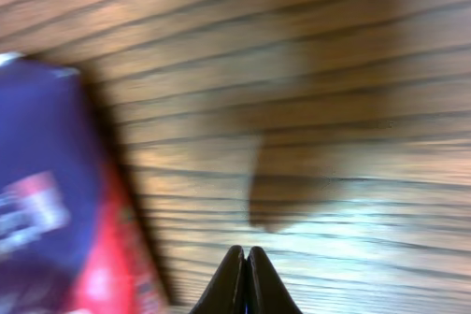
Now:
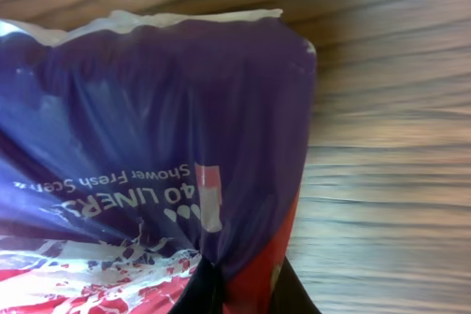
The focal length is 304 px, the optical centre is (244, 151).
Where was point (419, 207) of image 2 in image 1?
out of view
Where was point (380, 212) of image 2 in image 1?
[469, 262]
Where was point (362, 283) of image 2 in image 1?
out of view
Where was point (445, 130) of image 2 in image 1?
out of view
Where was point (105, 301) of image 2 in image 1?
out of view
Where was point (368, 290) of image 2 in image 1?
out of view
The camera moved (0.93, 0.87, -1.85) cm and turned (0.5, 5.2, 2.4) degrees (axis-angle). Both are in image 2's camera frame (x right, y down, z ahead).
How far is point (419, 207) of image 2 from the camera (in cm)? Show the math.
Match in image 1: out of view, so can't triangulate
Depth ≈ 11.2 cm
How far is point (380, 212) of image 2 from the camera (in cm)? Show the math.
Match in image 1: (469, 262)
Lens distortion: small
With the camera's turn undone = (469, 262) rotated by (-0.5, -5.2, -2.4) degrees = (434, 250)
Parallax in x = 434 - 380 = 54 px
Pixels from centre = 434 - 244 = 190 px
Depth = (focal length × move right - pixels from centre × move ahead) / parallax = (304 × 0.93 - 190 × (-1.85)) / 54 = (282.72 - (-351.5)) / 54 = 634.22 / 54 = 11.7 cm
